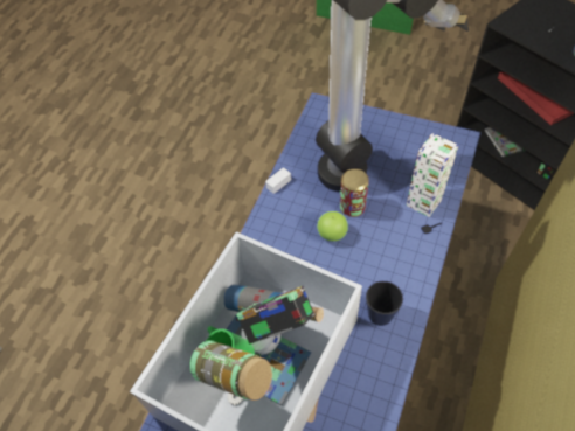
The nearer to the camera, of the box near (x=276, y=315) and the block near (x=278, y=180), is the box.
In camera coordinates, the jar near (x=231, y=370) has a depth of 102 cm.
The Euclidean distance from the can near (x=353, y=193) to the jar near (x=231, y=370) measures 56 cm.
Weighing the spot at (x=184, y=376) against the spot at (x=63, y=178) for camera distance, the nearer is the spot at (x=184, y=376).
Looking through the camera, the can near (x=353, y=193) is about 138 cm away.
The range from the camera to the spot at (x=133, y=404) is 194 cm.
